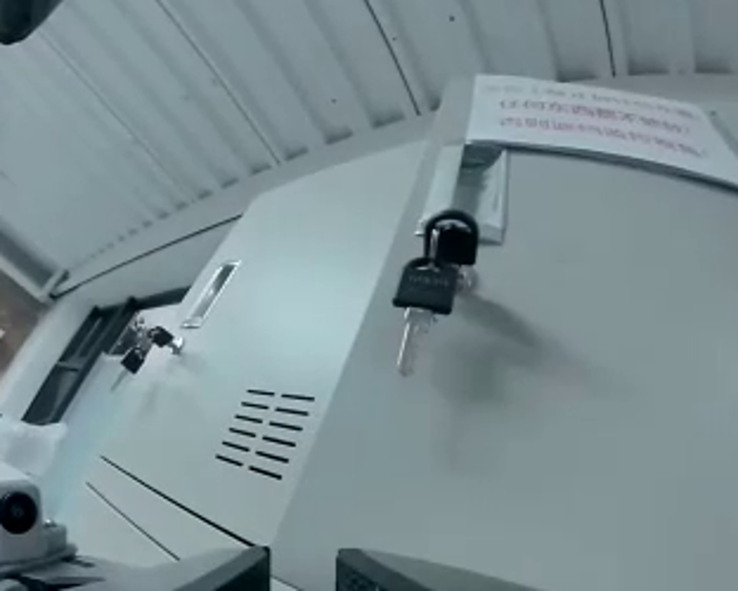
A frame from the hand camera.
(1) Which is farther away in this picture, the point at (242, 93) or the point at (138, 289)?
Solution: the point at (138, 289)
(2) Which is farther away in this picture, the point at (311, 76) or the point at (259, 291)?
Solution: the point at (311, 76)
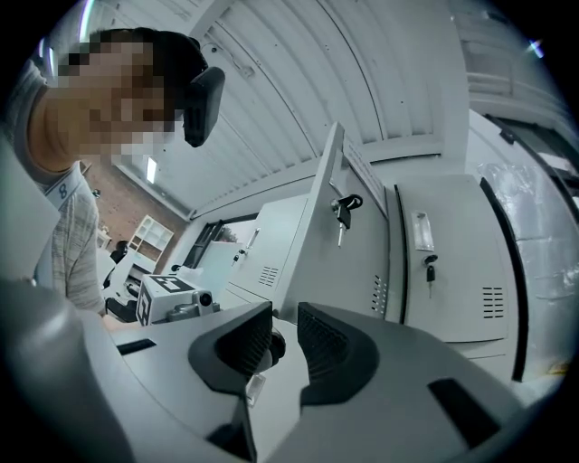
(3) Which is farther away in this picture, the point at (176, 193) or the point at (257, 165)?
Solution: the point at (176, 193)
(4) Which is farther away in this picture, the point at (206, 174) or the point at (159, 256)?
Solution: the point at (159, 256)
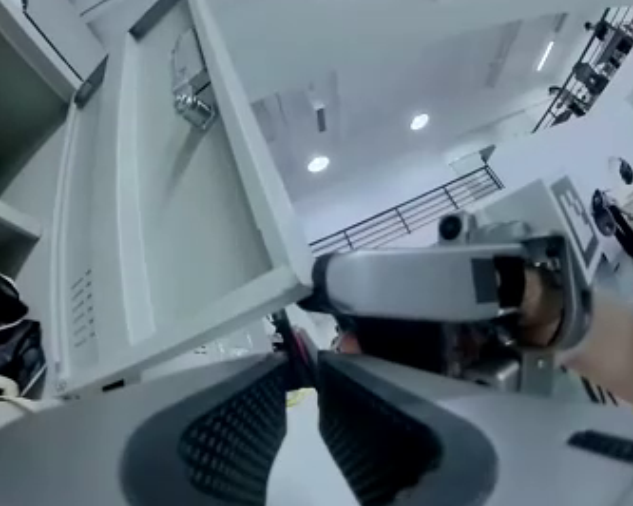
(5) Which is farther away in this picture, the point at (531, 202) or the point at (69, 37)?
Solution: the point at (69, 37)
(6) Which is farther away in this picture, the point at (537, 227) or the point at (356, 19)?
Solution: the point at (356, 19)
